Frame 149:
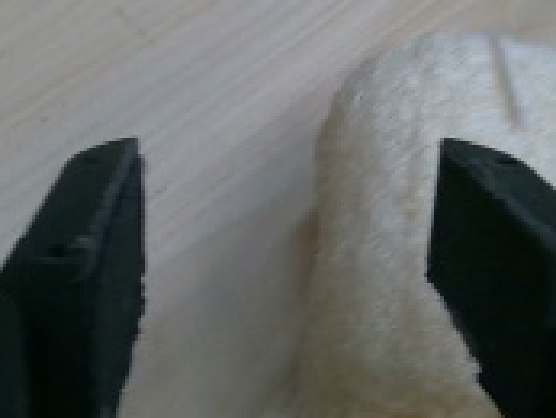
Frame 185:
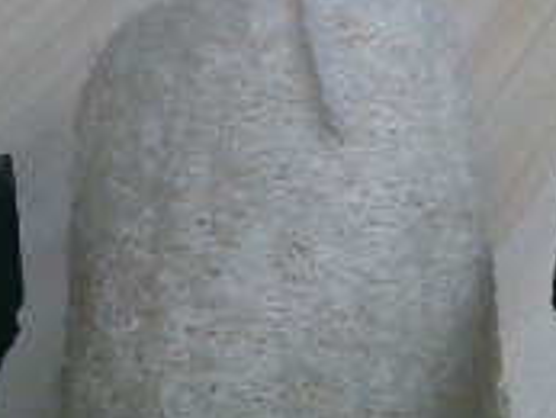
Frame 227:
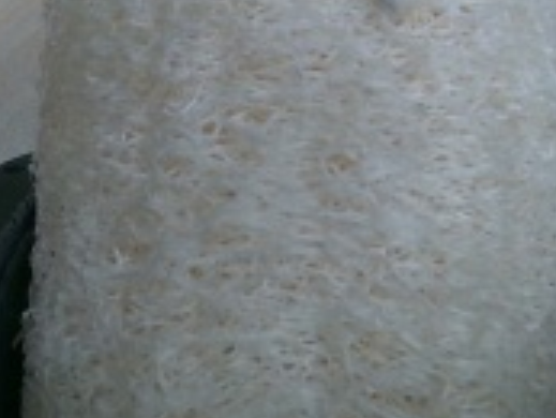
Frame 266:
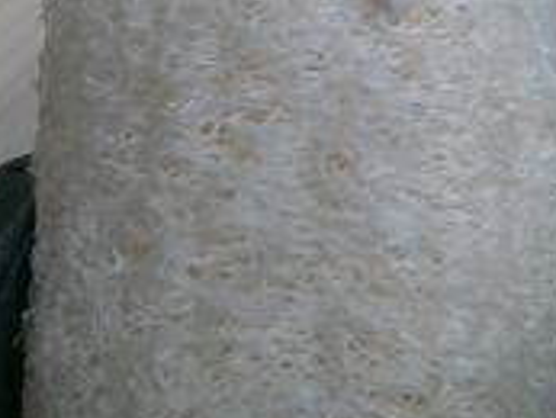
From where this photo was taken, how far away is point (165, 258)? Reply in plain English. Approximately 6.4 cm.
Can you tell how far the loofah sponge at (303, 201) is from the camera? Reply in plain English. 6.4 cm, roughly.
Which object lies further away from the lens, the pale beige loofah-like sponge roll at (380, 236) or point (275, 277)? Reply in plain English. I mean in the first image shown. It would be point (275, 277).
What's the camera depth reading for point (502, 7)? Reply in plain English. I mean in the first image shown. About 23.6 cm.
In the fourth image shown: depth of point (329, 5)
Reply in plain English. Roughly 6.7 cm from the viewpoint.
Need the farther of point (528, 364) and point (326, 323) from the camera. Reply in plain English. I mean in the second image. The farther one is point (528, 364).
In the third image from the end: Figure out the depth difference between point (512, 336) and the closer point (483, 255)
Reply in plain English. About 5.0 cm further away.
